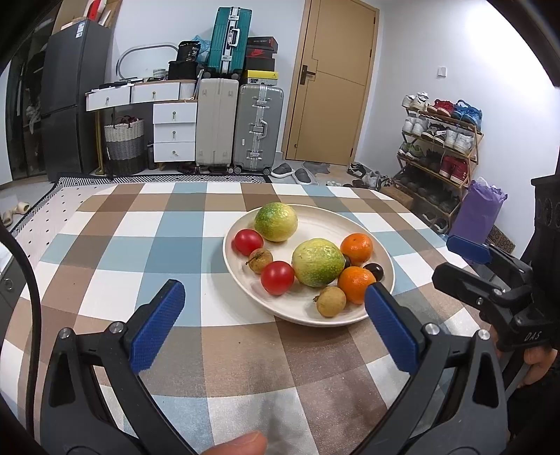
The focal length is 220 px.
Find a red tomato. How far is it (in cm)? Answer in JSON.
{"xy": [277, 277], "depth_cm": 18.5}
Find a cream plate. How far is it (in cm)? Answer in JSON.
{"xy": [296, 305], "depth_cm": 19.1}
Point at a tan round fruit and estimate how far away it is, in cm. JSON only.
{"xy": [331, 300], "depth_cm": 17.3}
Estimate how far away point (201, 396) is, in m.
0.107
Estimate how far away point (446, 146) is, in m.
1.034
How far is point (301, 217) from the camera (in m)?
0.315
